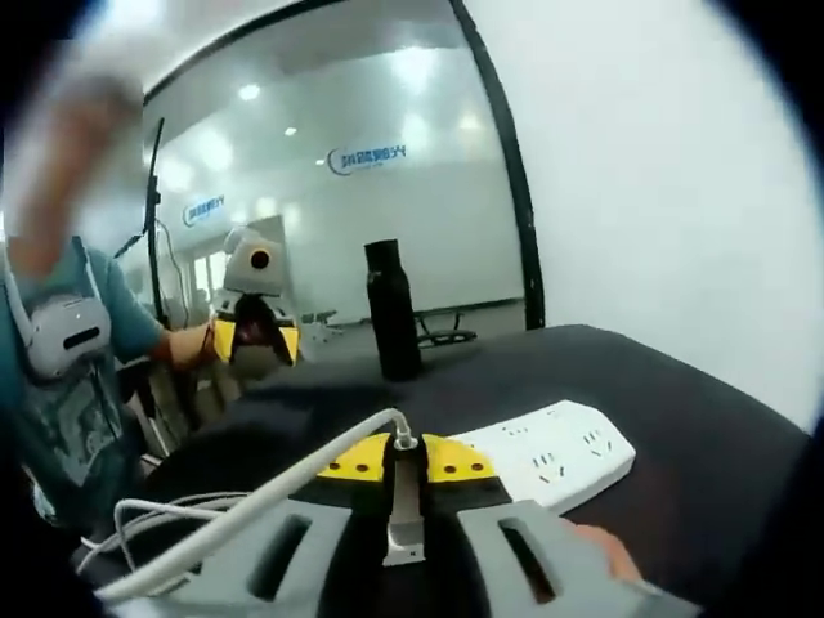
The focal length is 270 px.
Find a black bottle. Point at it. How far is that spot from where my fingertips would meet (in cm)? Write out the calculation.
Where the fingertips would meet: pixel (433, 419), depth ≈ 12.8 cm
Black bottle: pixel (388, 283), depth ≈ 38.5 cm
Forward = object depth − fingertip depth = 38.5 − 12.8 = 25.7 cm
Right of the fingertips ≈ -4.4 cm
Down from the fingertips ≈ -9.0 cm
Total distance = √(forward² + right² + down²) = √(25.7² + (-4.4)² + (-9.0)²) = 27.6 cm
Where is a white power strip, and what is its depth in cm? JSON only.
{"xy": [556, 456], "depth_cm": 14.7}
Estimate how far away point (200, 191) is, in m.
0.73
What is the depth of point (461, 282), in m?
0.77
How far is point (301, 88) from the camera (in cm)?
66.9
